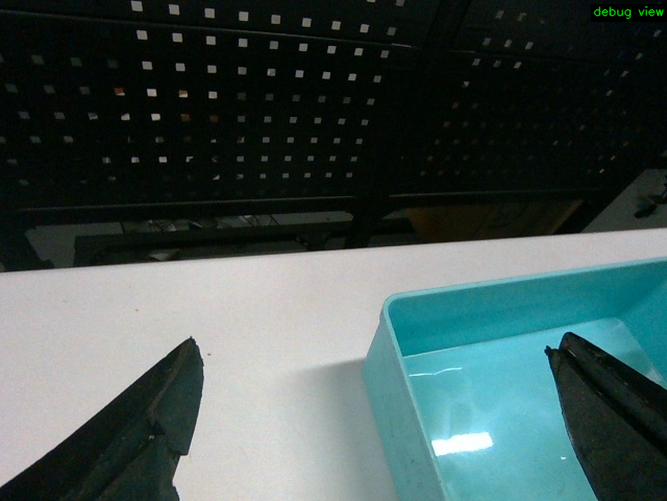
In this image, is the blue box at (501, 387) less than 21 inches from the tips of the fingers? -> Yes.
